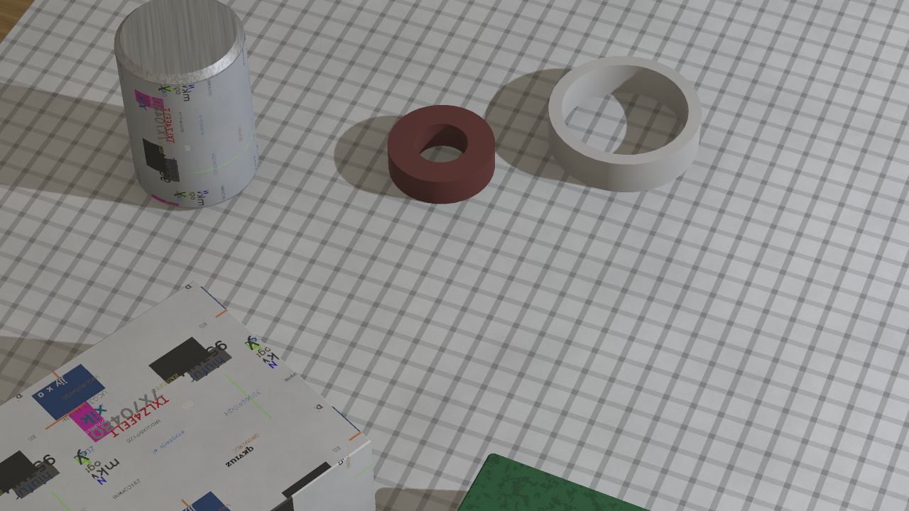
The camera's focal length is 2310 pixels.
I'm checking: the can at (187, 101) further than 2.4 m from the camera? No
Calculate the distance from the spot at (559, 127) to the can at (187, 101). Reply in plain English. Roughly 0.23 m.
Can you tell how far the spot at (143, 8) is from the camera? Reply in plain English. Looks like 1.32 m.
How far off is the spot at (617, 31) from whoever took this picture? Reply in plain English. It's 1.46 m away.
